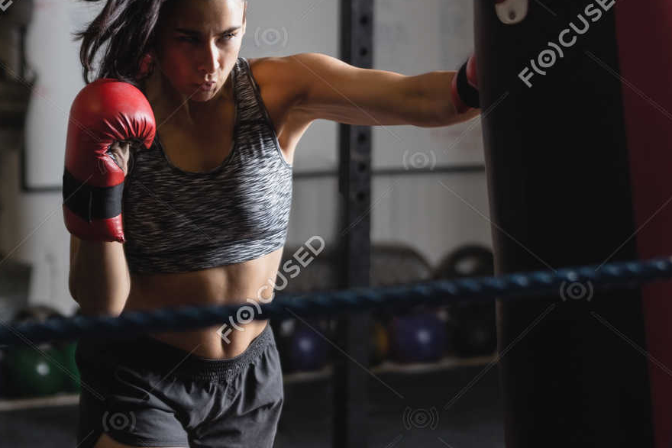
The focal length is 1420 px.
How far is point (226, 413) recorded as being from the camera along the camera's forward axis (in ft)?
8.52

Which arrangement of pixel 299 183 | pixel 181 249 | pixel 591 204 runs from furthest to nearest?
pixel 299 183
pixel 181 249
pixel 591 204

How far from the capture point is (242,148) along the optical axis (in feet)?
8.59

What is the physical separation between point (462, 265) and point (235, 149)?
4.25 metres

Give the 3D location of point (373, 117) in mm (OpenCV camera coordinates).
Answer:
(72, -204, 2708)

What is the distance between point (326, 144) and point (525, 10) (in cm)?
435

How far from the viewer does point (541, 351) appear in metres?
2.26

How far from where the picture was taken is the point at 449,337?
667 centimetres

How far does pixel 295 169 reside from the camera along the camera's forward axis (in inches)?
252

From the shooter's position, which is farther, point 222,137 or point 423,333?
point 423,333

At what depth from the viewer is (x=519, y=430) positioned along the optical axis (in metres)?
2.34

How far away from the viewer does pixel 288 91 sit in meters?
2.69

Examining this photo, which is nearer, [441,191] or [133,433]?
[133,433]

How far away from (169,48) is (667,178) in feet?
3.06

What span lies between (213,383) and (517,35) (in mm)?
838

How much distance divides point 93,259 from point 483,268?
4.50 metres

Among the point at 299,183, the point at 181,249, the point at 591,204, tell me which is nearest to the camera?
the point at 591,204

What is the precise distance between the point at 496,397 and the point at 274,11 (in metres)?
1.95

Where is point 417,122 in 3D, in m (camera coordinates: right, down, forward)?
(0.15, -0.19, 2.64)

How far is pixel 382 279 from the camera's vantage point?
21.6 feet

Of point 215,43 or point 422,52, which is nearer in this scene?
point 215,43

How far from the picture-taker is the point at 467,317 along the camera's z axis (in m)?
6.58

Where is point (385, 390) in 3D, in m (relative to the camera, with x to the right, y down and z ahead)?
(0.21, 0.71, 6.14)
